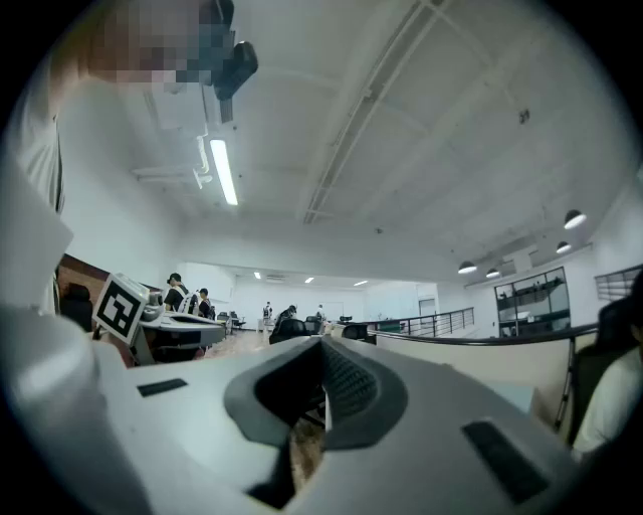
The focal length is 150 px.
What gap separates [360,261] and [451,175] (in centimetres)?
275.9

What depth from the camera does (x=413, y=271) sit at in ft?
13.618

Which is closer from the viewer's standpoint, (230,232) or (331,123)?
(331,123)

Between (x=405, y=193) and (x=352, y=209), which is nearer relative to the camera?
(x=405, y=193)

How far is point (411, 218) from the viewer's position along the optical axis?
3599mm

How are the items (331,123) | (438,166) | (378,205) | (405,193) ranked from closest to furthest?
(331,123), (438,166), (405,193), (378,205)

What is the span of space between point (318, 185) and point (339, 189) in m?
0.526

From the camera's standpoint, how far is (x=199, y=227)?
9.782ft

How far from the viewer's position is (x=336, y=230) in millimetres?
3802

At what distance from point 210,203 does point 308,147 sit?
7.991ft

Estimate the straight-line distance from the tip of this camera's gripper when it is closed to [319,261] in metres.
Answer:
3.385

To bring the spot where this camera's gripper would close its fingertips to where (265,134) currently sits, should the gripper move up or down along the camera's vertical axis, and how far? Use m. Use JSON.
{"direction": "up", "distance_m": 1.749}

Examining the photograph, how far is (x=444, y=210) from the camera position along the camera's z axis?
3093 mm

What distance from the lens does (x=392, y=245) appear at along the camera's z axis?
415.0cm

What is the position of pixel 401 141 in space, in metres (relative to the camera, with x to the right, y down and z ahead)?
(1.187, -1.782, 1.813)

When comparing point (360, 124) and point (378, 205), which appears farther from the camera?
point (378, 205)

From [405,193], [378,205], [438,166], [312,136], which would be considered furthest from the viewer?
[378,205]

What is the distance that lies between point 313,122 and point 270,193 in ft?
5.251

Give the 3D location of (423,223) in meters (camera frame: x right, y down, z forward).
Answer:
(2.811, -0.981, 3.751)

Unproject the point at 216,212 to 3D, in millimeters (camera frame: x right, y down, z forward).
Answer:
(-2504, -1083, 3065)

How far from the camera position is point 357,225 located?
4015mm

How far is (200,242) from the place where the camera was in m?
2.911

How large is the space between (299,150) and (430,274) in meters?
4.939

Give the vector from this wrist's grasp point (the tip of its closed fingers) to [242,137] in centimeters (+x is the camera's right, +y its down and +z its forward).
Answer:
(-111.2, -174.5, 152.7)

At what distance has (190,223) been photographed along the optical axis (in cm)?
294.9

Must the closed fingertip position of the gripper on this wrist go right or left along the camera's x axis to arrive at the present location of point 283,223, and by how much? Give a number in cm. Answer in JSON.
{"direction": "left", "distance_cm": 92.9}

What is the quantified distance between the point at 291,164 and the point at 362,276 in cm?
285.5
